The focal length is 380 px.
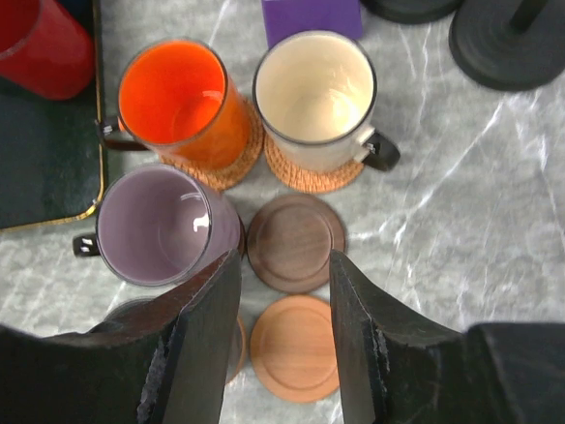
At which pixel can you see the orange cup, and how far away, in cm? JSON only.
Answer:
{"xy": [175, 97], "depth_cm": 35.4}

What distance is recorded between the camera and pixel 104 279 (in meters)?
0.376

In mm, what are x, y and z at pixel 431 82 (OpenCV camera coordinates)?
(139, -121, 349)

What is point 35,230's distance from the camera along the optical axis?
0.398 meters

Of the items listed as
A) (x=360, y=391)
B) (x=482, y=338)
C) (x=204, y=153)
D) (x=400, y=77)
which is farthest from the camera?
(x=400, y=77)

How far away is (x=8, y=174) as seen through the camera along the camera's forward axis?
410 mm

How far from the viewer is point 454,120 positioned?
340 mm

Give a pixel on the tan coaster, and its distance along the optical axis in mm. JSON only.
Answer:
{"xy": [295, 347], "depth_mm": 328}

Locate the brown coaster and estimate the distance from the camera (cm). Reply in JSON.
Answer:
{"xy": [295, 243], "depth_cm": 34.2}

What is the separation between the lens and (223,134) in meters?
0.304

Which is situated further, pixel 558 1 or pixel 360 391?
pixel 558 1

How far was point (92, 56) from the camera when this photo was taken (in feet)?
1.294

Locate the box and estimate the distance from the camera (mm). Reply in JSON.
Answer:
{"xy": [305, 4], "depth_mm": 318}

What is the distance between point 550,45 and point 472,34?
0.066 m

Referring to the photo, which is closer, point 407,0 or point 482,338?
point 482,338

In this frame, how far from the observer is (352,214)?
34.3cm

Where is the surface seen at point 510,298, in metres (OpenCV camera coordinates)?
(0.191, 0.073, 0.310)

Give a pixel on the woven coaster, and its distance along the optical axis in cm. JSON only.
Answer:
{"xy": [314, 179], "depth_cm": 34.8}

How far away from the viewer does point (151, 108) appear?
329mm

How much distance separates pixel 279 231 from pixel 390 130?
0.457 ft

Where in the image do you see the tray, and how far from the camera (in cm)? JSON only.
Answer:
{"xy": [29, 166], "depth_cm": 40.7}

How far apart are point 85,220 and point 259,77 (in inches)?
9.37

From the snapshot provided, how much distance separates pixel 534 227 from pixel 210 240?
27.0cm
